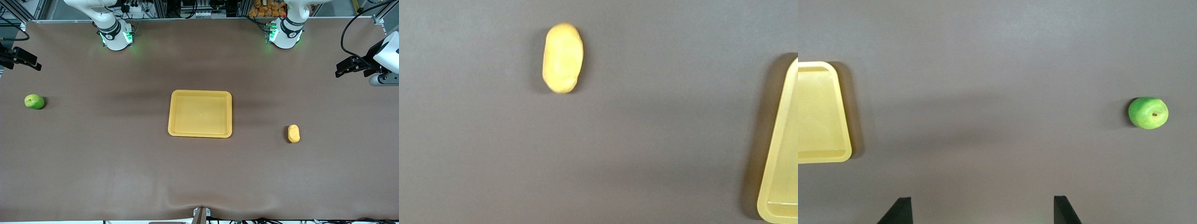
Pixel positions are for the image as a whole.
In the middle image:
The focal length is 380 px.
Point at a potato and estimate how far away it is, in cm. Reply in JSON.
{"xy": [564, 58], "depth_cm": 50.2}
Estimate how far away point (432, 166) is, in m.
0.611
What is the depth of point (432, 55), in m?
0.565
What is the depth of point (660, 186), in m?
0.602
